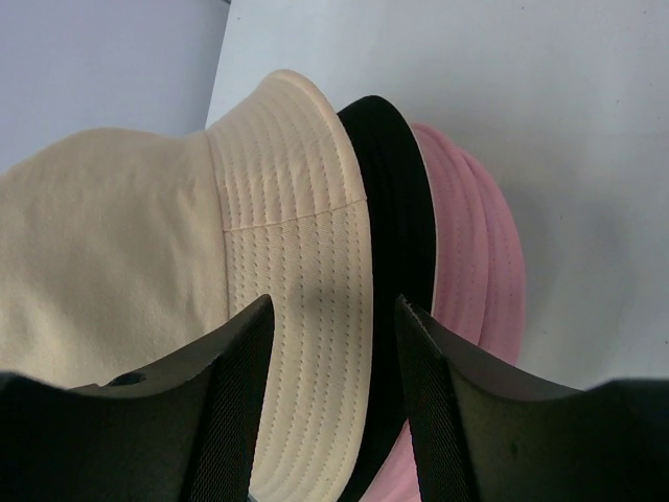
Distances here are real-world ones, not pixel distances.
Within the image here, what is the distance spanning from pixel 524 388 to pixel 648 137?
0.243 metres

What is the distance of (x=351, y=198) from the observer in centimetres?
16.1

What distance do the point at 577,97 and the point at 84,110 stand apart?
0.754 meters

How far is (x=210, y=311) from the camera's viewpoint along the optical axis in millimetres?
170

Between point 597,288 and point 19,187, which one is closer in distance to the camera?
point 19,187

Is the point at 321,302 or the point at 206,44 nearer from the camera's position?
the point at 321,302

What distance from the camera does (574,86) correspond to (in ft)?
0.890

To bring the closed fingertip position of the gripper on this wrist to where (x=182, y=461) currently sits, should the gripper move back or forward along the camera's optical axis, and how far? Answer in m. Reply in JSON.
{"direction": "back", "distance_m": 0.084}

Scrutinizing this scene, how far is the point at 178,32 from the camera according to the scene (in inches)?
31.04

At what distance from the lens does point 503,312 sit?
0.193m

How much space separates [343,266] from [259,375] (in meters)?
0.059

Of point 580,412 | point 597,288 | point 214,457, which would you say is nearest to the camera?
point 580,412

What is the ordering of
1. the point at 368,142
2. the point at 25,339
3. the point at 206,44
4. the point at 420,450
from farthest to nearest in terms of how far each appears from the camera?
the point at 206,44 → the point at 368,142 → the point at 25,339 → the point at 420,450

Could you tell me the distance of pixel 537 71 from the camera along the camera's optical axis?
0.294m

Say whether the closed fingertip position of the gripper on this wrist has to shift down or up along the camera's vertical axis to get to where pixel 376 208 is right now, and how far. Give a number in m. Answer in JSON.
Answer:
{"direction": "up", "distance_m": 0.035}

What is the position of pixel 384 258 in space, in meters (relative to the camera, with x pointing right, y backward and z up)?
(0.021, -0.174, -0.004)

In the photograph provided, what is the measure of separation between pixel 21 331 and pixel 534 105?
1.059 ft

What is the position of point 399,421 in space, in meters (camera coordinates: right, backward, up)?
(0.027, -0.173, -0.073)

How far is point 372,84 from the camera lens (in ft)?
1.416

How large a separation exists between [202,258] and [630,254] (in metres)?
0.233

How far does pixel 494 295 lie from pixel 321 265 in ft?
0.285

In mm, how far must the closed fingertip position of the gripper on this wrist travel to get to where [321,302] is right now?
17

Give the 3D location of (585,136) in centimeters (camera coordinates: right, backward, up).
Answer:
(16.1, -26.0, 7.2)

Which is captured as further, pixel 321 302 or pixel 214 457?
pixel 321 302

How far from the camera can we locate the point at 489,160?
1.010 feet

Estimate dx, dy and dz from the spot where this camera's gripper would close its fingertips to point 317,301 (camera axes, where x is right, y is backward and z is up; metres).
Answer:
(-0.006, -0.016, -0.004)

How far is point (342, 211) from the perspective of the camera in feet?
0.531
